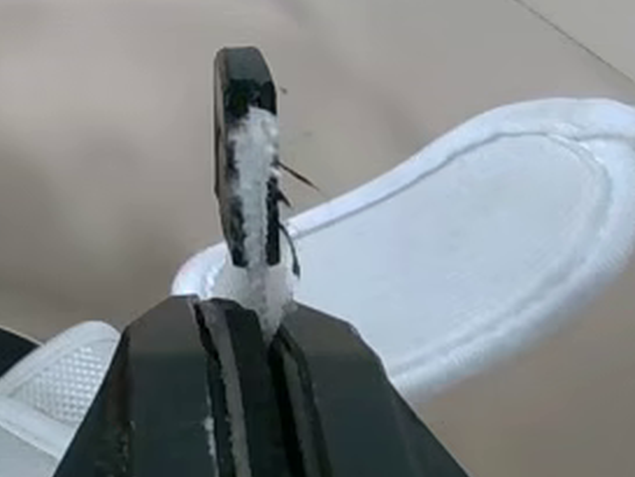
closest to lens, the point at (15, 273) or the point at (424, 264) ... the point at (424, 264)
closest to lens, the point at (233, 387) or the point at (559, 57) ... the point at (233, 387)
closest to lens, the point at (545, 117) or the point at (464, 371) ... the point at (464, 371)
